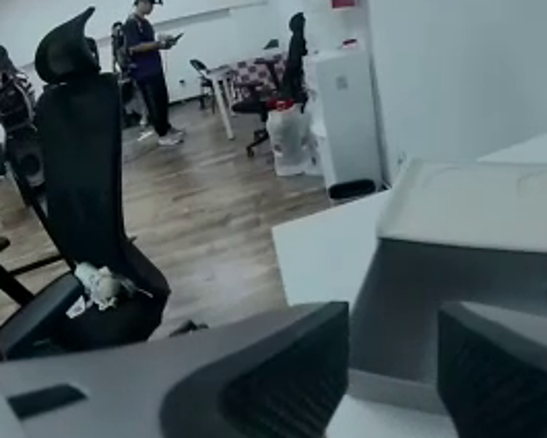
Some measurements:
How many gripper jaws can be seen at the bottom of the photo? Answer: There are two gripper jaws at the bottom.
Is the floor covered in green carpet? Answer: No, it looks like wood.
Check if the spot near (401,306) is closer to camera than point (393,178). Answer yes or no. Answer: yes
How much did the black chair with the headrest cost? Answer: The photo can't show its price.
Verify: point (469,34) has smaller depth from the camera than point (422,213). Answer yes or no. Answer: no
